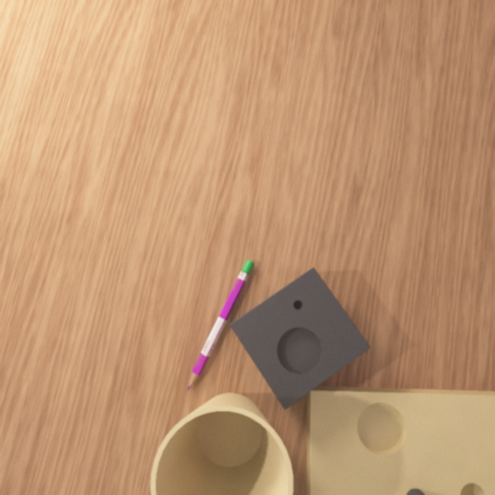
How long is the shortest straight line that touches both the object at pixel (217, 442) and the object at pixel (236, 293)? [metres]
0.019

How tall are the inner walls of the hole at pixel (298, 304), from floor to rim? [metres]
0.007

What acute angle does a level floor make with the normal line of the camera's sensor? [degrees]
80

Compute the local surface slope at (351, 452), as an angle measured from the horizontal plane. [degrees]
0

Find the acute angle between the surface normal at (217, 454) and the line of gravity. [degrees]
0

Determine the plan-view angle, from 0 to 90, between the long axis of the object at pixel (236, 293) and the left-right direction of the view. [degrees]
64

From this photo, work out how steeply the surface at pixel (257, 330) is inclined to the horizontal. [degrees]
0

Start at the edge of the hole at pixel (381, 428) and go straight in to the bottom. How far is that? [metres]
0.008

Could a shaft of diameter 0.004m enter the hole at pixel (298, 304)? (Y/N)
Y.

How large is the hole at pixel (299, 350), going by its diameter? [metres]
0.037

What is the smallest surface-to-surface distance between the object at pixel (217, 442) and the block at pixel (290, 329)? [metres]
0.015

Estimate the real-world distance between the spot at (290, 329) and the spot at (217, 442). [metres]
0.119

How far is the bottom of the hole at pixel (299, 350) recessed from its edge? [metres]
0.006

